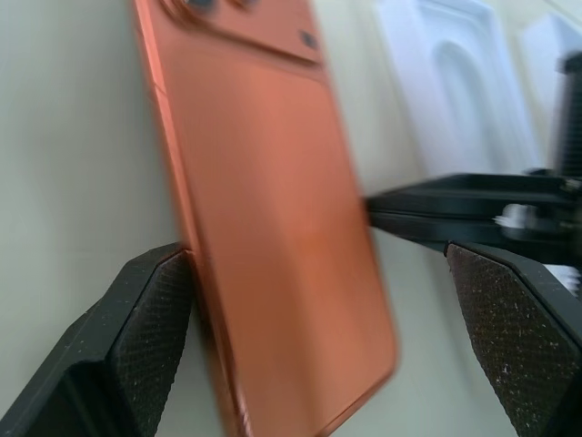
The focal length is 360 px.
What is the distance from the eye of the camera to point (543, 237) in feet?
0.42

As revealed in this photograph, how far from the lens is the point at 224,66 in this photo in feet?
0.33

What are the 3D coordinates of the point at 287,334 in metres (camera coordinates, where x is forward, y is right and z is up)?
(0.099, -0.001, -0.032)

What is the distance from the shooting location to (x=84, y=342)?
0.190 ft

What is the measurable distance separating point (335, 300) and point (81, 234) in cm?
7.6

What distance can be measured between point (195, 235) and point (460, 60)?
8.72 inches

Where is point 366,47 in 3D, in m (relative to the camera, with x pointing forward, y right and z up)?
(0.185, 0.039, 0.089)

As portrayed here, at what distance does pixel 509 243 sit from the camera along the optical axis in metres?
0.13

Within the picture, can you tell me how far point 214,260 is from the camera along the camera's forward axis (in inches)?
3.37

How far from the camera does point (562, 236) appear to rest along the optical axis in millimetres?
124

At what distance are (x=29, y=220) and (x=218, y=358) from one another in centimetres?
5.6

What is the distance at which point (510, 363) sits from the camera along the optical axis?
0.231ft

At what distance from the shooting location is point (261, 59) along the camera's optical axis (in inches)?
4.47

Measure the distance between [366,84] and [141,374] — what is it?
163mm

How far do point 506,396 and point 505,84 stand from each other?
0.25 metres

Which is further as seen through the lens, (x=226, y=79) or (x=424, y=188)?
(x=424, y=188)

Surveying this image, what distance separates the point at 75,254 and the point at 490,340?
100 millimetres

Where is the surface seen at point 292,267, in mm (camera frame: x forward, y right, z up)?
(106, 0, -14)

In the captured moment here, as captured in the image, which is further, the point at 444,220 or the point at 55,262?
the point at 444,220

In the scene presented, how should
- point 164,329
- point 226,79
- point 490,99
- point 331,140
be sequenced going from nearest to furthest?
point 164,329, point 226,79, point 331,140, point 490,99

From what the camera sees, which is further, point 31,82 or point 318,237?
point 318,237

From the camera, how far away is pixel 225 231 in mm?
90

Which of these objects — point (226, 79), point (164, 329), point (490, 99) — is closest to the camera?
point (164, 329)
